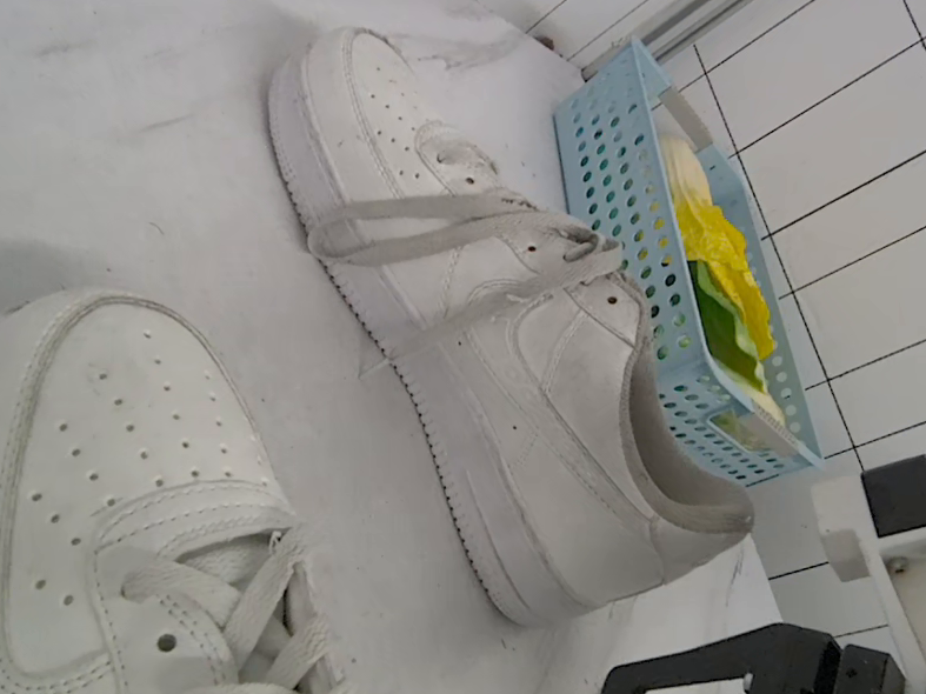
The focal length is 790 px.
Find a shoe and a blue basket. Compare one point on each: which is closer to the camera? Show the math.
Shoe: at (488, 291), depth ~ 31.6 cm
Blue basket: at (606, 119), depth ~ 57.0 cm
Comparison: 31.6 < 57.0
Closer: shoe
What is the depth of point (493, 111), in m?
0.538
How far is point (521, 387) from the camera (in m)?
0.309
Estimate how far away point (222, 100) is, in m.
0.339
